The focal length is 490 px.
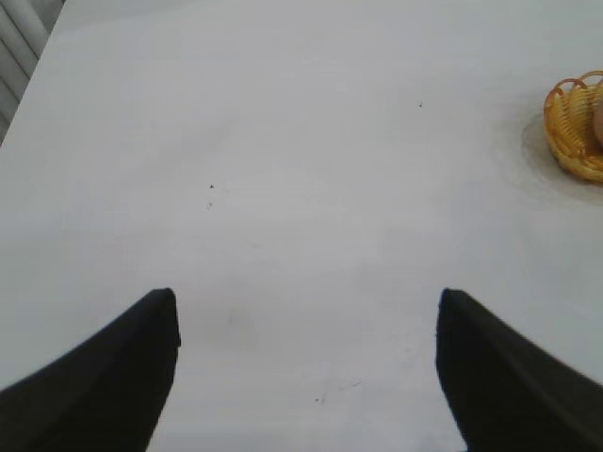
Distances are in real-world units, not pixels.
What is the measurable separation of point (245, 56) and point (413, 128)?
20.0cm

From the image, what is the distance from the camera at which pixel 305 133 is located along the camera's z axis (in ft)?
1.528

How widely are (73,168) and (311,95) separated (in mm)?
235

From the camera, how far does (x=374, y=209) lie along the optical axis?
41.6 cm

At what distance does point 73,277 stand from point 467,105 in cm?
39.1

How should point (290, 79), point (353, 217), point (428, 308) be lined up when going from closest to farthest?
point (428, 308) → point (353, 217) → point (290, 79)

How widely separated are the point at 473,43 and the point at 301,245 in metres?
0.324

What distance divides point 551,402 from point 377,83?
0.465 m

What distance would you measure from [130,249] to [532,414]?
36.2cm

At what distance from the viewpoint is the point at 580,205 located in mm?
420

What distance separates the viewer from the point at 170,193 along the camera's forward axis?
424 mm

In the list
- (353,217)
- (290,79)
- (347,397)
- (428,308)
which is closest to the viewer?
(347,397)

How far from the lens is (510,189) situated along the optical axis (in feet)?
1.408

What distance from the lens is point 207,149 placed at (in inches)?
17.86

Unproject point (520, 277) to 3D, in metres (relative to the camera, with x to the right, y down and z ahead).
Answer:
(0.165, 0.050, 0.380)

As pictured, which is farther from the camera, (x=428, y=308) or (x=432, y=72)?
(x=432, y=72)

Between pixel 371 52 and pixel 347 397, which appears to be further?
pixel 371 52

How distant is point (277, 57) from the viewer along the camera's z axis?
529mm

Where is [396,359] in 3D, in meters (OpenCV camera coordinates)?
(0.062, 0.102, 0.343)

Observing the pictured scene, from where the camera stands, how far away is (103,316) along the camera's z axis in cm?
35.9

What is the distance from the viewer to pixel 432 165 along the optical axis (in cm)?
44.5

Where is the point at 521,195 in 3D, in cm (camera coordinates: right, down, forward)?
(18.6, -1.6, 42.6)

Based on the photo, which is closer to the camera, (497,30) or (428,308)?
(428,308)
